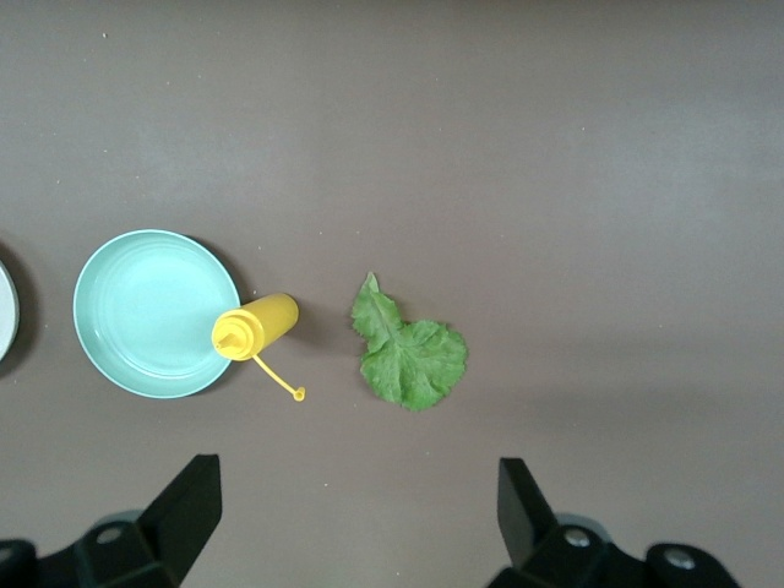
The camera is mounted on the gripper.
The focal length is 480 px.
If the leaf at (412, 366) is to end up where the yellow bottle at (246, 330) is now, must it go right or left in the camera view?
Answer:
Left
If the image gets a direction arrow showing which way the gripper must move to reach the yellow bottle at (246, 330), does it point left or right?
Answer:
Left
